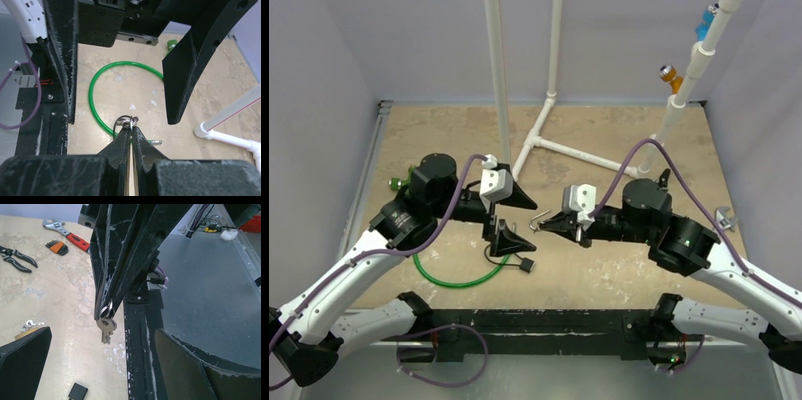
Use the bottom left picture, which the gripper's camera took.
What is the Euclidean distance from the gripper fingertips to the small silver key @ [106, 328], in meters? 0.010
